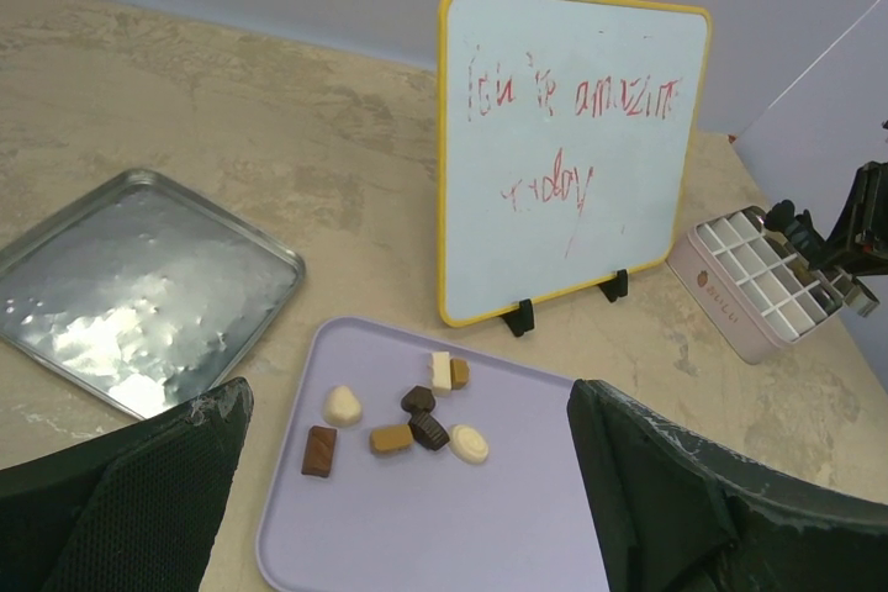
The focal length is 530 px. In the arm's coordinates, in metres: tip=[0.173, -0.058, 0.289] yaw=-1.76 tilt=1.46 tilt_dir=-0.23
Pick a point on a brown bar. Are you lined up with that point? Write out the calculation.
Brown bar: at (320, 434)
Spot straight below the gripper: (300, 558)
Gap right in the image ≈ -0.001 m
Gap up in the image ≈ 0.082 m
Image right, in the arm's axes = (cos(yaw), sin(yaw)) = (cos(-1.76), sin(-1.76)) = (-0.188, -0.982)
Image up, in the arm's axes = (-sin(yaw), cos(yaw)) = (0.982, -0.188)
Move = gap right × image right + gap up × image up = -0.001 × (-0.188, -0.982) + 0.082 × (0.982, -0.188) = (0.081, -0.014) m
New position = tip + move = (0.173, -0.058) + (0.081, -0.014) = (0.254, -0.072) m
Distance to move = √(0.081² + (-0.014)²) = 0.082 m
Lined up (within 0.02 m)? 0.082 ≥ 0.02, so no
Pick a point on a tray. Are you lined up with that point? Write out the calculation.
Tray: at (135, 292)
Spot straight below the gripper: (300, 558)
Gap right in the image ≈ -0.159 m
Gap up in the image ≈ 0.181 m
Image right, in the arm's axes = (cos(yaw), sin(yaw)) = (cos(-1.76), sin(-1.76)) = (-0.188, -0.982)
Image up, in the arm's axes = (-sin(yaw), cos(yaw)) = (0.982, -0.188)
Move = gap right × image right + gap up × image up = -0.159 × (-0.188, -0.982) + 0.181 × (0.982, -0.188) = (0.208, 0.122) m
New position = tip + move = (0.173, -0.058) + (0.208, 0.122) = (0.381, 0.064) m
Distance to move = √(0.208² + 0.122²) = 0.241 m
Lined up (within 0.02 m)? 0.241 ≥ 0.02, so no
